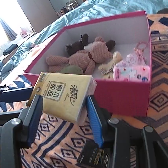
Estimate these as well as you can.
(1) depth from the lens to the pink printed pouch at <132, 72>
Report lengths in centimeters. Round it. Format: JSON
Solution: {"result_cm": 21}
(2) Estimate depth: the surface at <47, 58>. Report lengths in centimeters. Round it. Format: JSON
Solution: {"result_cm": 34}
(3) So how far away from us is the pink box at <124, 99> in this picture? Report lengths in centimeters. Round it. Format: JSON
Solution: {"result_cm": 19}
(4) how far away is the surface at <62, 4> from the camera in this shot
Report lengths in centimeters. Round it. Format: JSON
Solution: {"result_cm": 233}
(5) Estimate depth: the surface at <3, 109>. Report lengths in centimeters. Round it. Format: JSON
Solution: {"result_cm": 39}
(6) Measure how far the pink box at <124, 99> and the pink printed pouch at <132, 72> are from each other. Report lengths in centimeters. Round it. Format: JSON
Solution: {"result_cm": 6}
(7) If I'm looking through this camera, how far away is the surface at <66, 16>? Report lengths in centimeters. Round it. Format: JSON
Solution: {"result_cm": 131}
